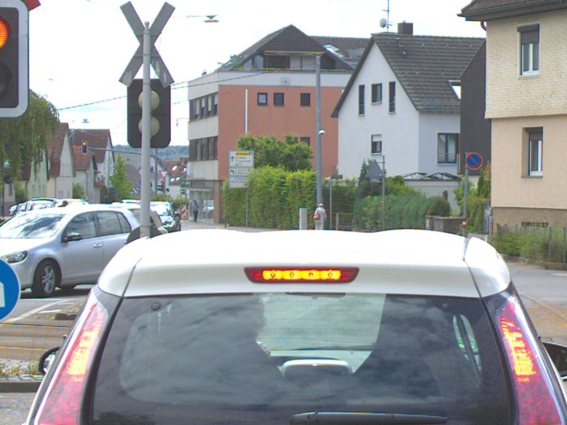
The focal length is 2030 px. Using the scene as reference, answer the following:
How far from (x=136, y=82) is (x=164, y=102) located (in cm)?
53

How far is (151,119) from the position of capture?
30.1m

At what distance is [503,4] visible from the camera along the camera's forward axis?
57.5m

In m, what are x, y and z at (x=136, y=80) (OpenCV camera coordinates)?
(-2.14, -1.93, 29.86)

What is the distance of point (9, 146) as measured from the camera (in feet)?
235

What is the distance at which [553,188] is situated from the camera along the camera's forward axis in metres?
55.8

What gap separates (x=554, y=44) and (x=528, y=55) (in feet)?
4.05

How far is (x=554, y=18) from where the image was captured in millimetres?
55524

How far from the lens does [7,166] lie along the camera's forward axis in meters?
71.6

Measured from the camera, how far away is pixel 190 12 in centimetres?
2987

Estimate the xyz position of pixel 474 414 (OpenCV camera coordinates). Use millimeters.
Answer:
(473, 498, 4998)

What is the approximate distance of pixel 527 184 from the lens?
5721 centimetres

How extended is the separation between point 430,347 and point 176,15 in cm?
2505

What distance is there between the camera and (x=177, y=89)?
99.0ft

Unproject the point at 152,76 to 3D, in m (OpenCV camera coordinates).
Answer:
(-1.92, -1.98, 29.94)
